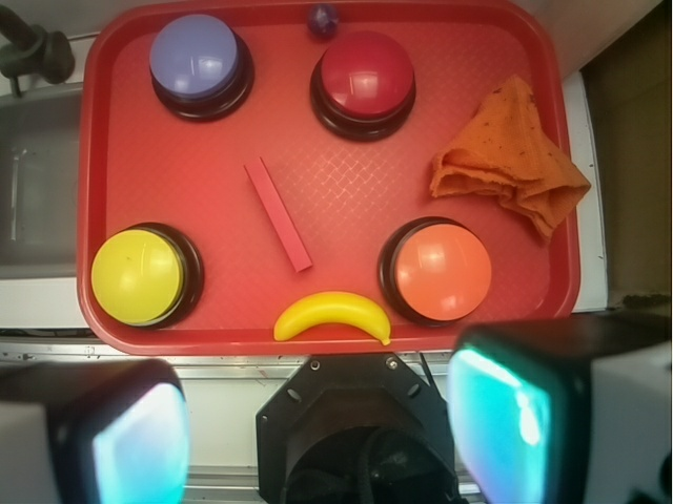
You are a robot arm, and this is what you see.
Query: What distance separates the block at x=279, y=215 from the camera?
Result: About 28.8 cm.
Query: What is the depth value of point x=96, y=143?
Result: I'd estimate 30.7 cm.
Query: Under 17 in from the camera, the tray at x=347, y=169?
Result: yes
